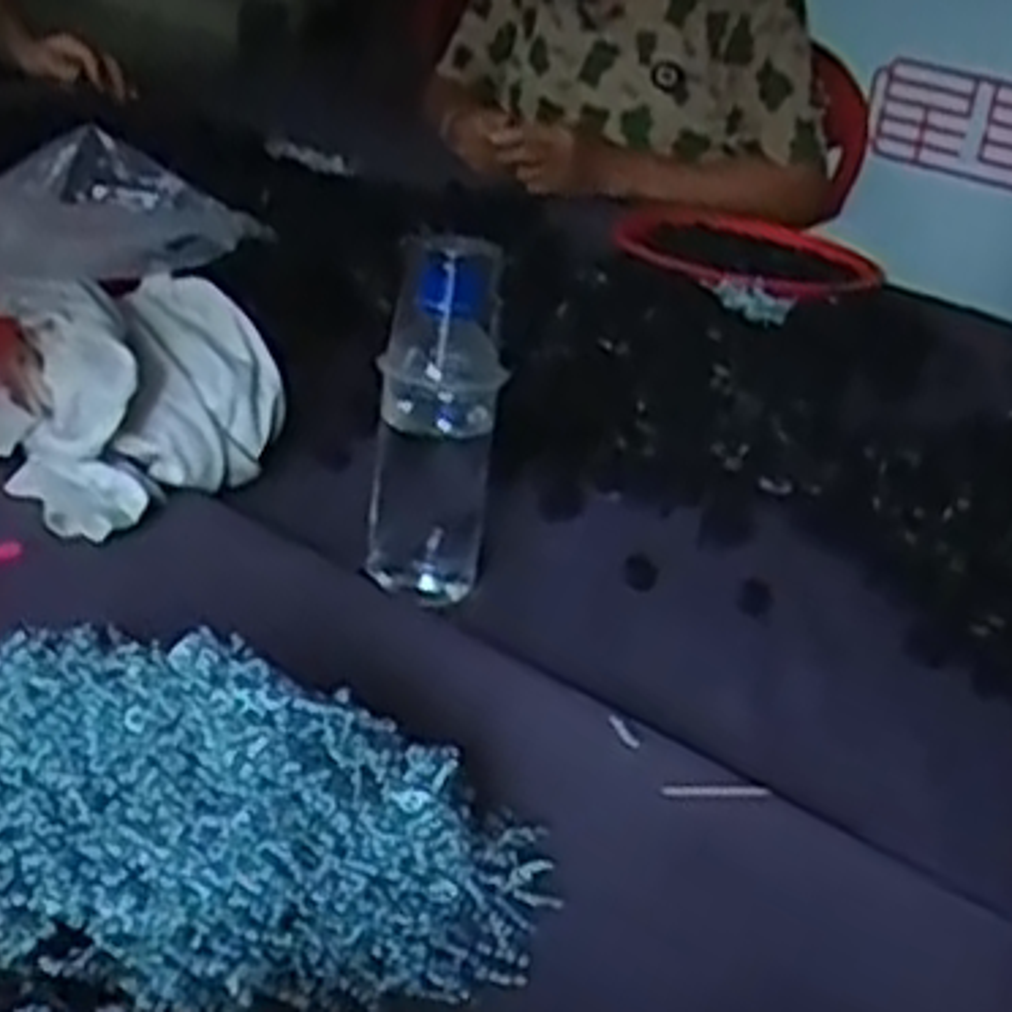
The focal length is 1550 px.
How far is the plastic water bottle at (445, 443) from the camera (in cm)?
78.5
